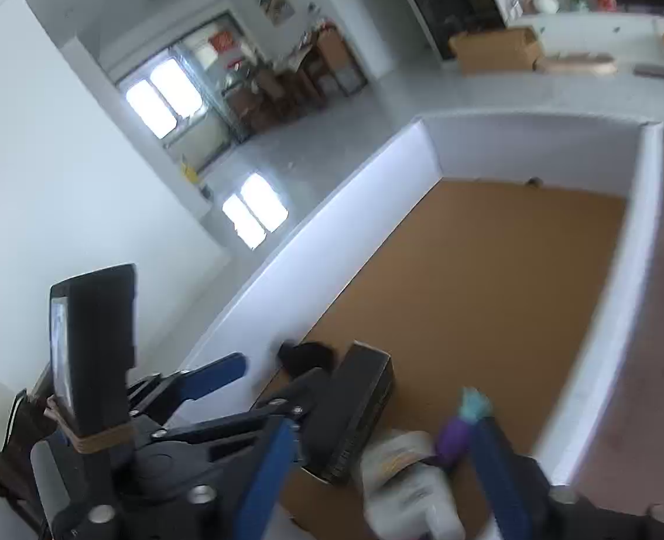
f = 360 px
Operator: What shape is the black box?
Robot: A long rectangular block.
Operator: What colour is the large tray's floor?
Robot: Brown.
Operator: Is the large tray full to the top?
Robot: No, it's mostly empty.
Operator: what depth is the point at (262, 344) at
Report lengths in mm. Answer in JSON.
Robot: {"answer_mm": 354}
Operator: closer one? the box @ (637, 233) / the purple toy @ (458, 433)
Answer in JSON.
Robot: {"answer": "box"}
